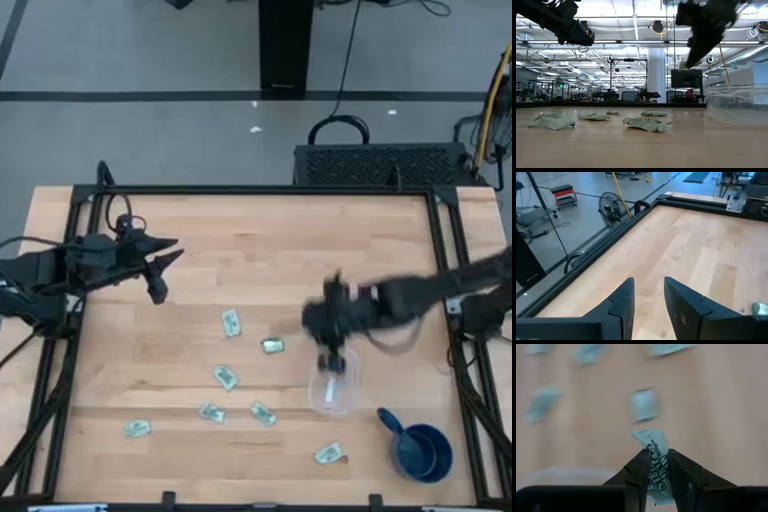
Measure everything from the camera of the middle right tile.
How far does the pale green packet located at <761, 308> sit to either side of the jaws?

Right 23.5 centimetres

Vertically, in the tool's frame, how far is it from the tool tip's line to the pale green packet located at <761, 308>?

Down 14.3 centimetres

